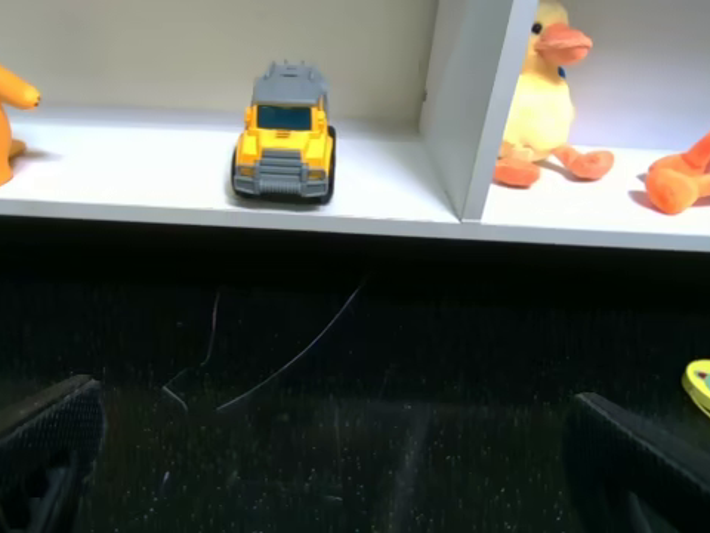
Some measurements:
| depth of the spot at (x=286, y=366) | 0.31 m |
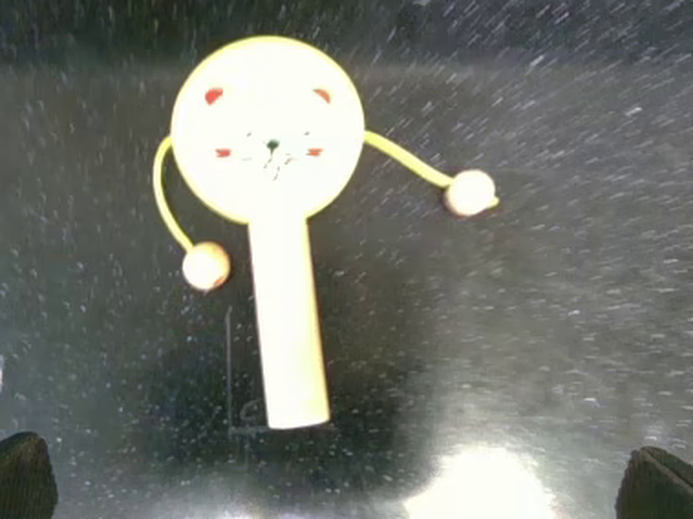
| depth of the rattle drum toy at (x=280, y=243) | 0.15 m |
